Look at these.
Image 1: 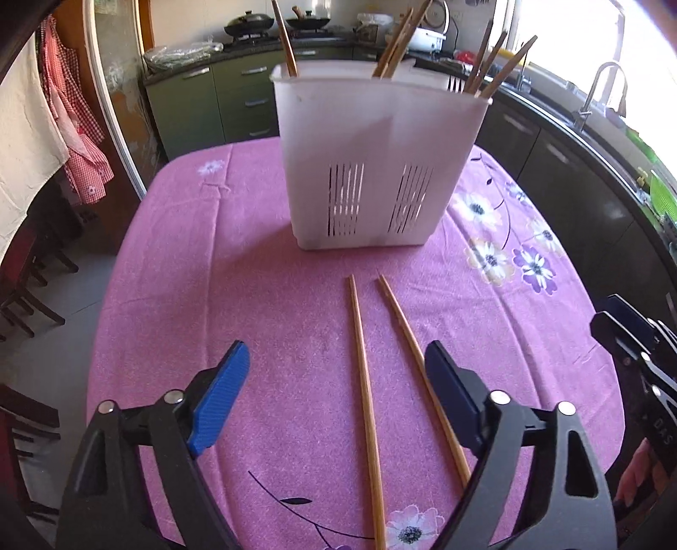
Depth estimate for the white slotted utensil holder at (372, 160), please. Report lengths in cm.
16.2 cm.

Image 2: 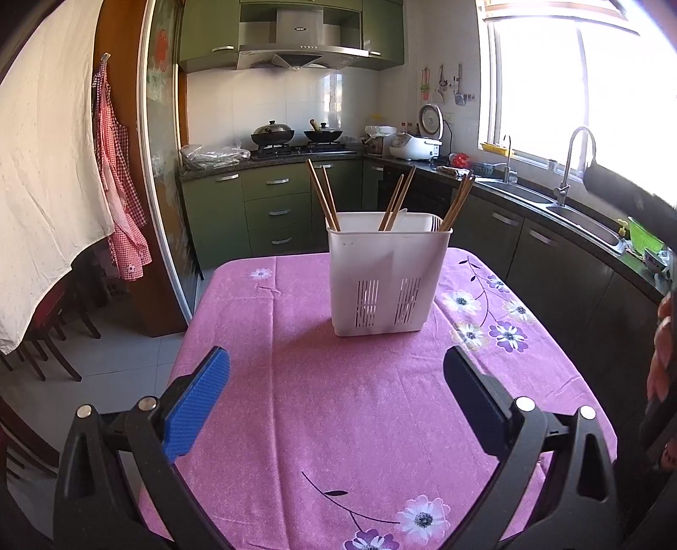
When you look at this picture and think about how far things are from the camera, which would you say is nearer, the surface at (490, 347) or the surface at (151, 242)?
Should be the surface at (490, 347).

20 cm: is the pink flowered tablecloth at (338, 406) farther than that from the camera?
Yep.

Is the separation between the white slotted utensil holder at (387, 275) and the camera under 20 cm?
Nope.

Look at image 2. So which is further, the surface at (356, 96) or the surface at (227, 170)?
The surface at (356, 96) is the more distant one.

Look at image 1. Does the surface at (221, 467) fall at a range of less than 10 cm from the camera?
Nope.

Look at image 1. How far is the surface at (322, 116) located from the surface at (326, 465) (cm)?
Roughly 22.2 cm.

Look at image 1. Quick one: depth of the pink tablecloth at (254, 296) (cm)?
21.4 cm.

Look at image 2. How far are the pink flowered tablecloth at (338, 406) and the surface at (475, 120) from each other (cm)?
183.7 cm or so.

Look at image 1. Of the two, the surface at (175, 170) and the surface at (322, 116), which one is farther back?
The more distant is the surface at (175, 170).

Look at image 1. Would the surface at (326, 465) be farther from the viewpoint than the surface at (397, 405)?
Nope.

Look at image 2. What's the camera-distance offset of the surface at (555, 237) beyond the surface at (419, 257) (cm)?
The surface at (555, 237) sits 34.9 cm further back.

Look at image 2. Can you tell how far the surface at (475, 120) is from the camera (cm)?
Approximately 131.7 cm.

